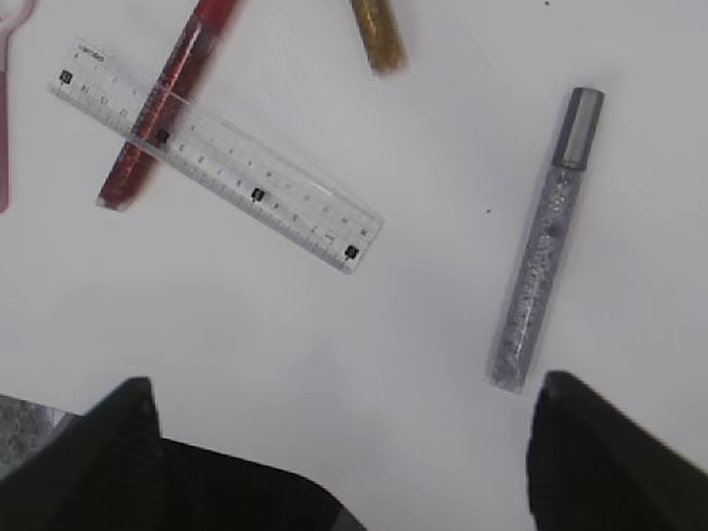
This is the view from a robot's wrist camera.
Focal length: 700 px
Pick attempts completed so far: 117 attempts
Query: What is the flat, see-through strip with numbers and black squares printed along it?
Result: a clear ruler
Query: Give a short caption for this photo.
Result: Glittery tubes and ruler on white table
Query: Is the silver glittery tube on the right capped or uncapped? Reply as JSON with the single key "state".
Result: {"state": "capped"}
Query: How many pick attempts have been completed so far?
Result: 117 attempts
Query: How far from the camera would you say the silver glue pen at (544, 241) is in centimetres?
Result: 28.8
